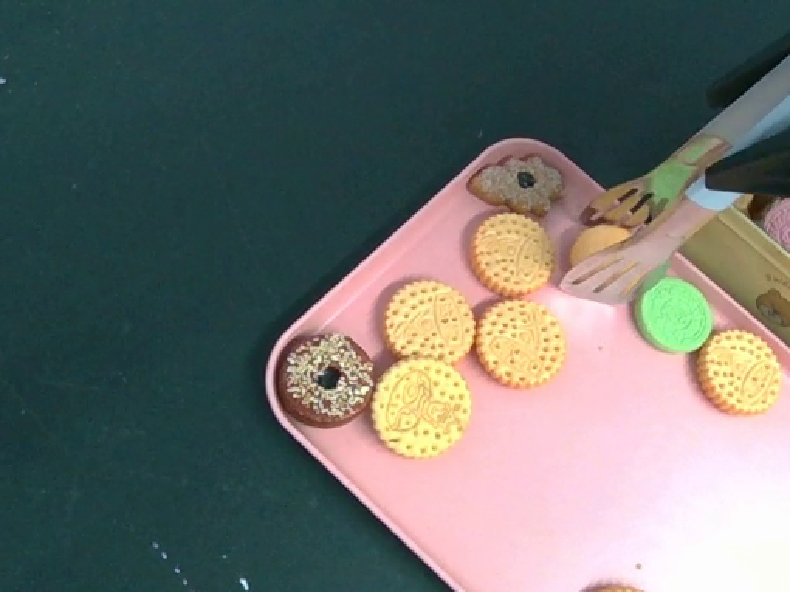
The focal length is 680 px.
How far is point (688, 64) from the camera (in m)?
0.468
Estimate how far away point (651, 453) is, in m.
0.347
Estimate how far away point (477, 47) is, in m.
0.434
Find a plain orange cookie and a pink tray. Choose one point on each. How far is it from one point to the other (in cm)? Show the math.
Plain orange cookie: at (429, 324), depth ≈ 33.8 cm
Pink tray: at (603, 485), depth ≈ 33.5 cm
Gap across the image ≈ 11.8 cm
Depth gap = 33.8 − 33.5 = 0.3 cm
Distance = √(gap across the image² + depth gap²) = √(11.8² + 0.3²) = 11.8 cm
